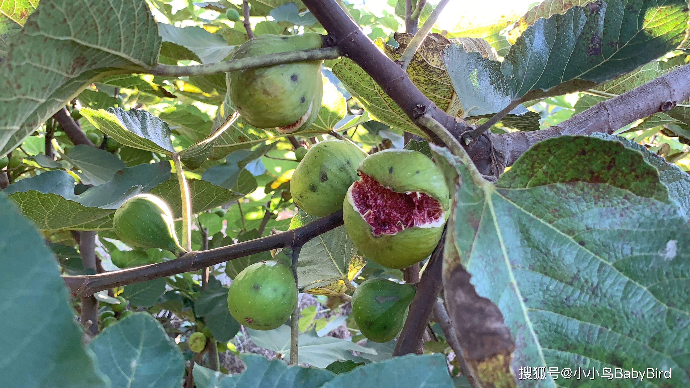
- quick q: the fig at pixel x=397, y=207 farther from cam than pixel x=504, y=325?
- Yes
- What's the depth to the fig tree branch at pixel x=201, y=258, in m?
- About 0.239 m
- Estimate depth: the fig stem at pixel x=242, y=63. (Unit: m)
- About 0.192 m
- How big is the depth gap between pixel x=577, y=300 and pixel x=20, y=317, in m?
- About 0.052 m
- Need depth of pixel x=511, y=230 from the camera. (Unit: m)
- About 0.190 m
